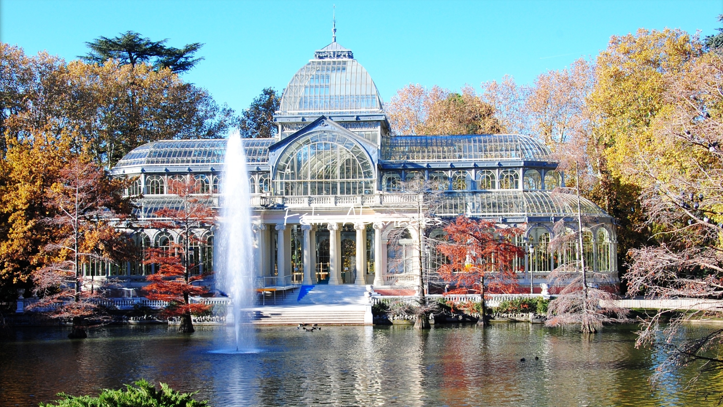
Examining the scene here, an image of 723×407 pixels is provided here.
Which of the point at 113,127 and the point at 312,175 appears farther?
the point at 113,127

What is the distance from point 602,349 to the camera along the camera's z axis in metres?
29.3

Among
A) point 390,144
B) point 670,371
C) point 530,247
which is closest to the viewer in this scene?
point 670,371

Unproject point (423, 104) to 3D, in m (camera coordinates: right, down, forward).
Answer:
(6.48, -10.38, 73.81)

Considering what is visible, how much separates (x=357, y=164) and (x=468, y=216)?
27.8ft

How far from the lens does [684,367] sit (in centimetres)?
2414

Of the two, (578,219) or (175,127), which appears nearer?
(578,219)

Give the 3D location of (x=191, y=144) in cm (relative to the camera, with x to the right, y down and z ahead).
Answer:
(-1328, -462, 5502)

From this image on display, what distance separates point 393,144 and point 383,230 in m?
7.95

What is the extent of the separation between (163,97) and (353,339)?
40100mm

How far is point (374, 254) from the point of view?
2043 inches

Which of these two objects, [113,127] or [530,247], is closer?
[530,247]

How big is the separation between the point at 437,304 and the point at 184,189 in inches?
600

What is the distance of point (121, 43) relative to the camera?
68.7 meters

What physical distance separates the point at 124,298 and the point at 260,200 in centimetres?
1136

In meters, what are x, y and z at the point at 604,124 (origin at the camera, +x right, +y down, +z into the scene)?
(18.29, -5.98, 53.07)

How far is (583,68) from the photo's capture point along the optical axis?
64351mm

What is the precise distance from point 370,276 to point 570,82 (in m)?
28.2

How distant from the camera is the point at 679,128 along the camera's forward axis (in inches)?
627

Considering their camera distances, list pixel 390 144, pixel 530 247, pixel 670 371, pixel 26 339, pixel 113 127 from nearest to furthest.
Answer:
pixel 670 371
pixel 26 339
pixel 530 247
pixel 390 144
pixel 113 127

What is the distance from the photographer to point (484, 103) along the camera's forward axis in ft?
233

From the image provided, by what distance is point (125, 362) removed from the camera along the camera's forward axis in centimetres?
2710

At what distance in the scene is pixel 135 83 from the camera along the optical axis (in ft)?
210
